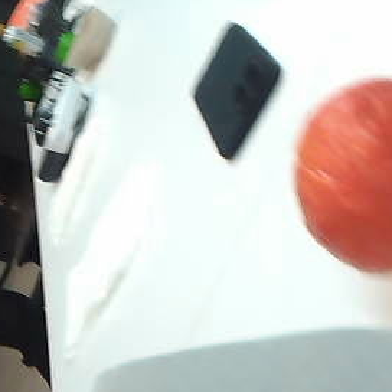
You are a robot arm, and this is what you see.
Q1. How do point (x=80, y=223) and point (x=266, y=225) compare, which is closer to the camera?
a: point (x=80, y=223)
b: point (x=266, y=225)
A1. b

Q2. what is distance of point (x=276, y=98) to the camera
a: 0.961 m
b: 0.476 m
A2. b

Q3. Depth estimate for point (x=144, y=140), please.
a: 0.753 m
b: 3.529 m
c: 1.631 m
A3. a

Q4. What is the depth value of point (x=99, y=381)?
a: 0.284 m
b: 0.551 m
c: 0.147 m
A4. b

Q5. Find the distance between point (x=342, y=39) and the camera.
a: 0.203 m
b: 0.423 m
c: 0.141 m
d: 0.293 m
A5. b

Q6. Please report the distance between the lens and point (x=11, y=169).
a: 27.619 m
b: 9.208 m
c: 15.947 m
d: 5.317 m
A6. d

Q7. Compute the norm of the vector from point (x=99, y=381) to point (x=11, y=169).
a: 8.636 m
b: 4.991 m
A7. b

